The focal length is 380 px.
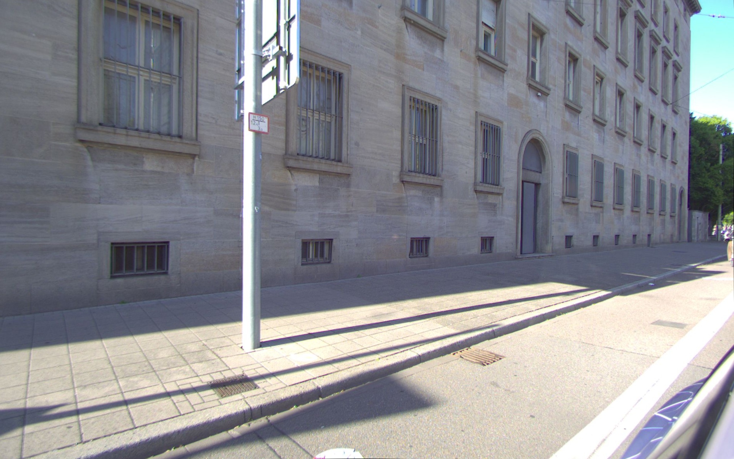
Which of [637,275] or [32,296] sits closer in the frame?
[32,296]

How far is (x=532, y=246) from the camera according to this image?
587 inches

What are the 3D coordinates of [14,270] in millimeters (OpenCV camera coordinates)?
(-4639, 577, 5065)

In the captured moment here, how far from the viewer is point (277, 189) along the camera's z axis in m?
7.54

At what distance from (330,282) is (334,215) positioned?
145 centimetres

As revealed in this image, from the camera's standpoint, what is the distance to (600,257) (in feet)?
49.7

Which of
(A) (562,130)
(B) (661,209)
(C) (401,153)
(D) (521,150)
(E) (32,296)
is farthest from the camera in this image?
(B) (661,209)

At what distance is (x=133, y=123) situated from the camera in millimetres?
6188

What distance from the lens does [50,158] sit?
528 cm

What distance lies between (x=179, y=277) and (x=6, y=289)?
83.3 inches

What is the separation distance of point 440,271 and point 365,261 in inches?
87.9

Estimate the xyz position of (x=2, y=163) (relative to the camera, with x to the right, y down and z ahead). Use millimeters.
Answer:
(-4704, -768, 4964)

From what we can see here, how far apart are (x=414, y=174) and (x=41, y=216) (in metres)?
7.57

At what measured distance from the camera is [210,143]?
6.68m

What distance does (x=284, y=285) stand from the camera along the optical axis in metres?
7.49

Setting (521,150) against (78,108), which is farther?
(521,150)

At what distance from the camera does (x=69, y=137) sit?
5.42 metres

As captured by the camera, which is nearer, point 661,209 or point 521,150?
point 521,150

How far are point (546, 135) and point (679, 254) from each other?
9558 millimetres

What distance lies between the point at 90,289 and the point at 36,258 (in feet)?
2.50

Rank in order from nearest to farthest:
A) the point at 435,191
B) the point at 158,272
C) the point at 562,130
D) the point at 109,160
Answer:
the point at 109,160 < the point at 158,272 < the point at 435,191 < the point at 562,130

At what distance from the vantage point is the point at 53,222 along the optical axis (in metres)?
5.30

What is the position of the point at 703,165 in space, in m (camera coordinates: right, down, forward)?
(38.62, -6.53, 42.92)
